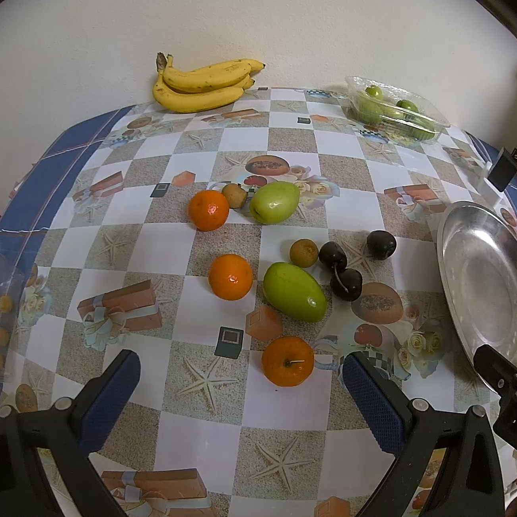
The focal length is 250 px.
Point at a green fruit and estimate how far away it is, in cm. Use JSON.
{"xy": [291, 289], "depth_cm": 17.5}
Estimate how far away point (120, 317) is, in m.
0.212
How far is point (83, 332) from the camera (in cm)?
20.9
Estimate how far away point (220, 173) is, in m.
0.279
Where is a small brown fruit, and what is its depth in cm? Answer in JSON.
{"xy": [304, 252], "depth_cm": 19.9}
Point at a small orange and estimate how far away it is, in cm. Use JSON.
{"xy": [289, 358], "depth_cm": 15.6}
